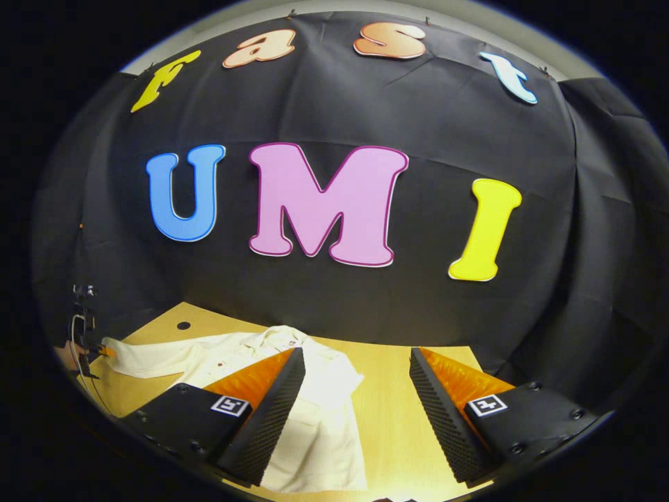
Point x=420, y=215 — depth?
52.0 centimeters
Find the depth of point x=357, y=286.
60.8 centimeters
Can you tell how far point x=323, y=353 is from the camera?
60.2 centimeters
Tell me which of point x=410, y=215 and point x=325, y=325 is more distant from the lens.
point x=325, y=325
How far is point x=410, y=215 from point x=357, y=286?
26.0 centimeters
Depth estimate for point x=389, y=318, please.
63.9 centimeters
How far is point x=398, y=184 from me, looking through this camera?
49.7 centimeters
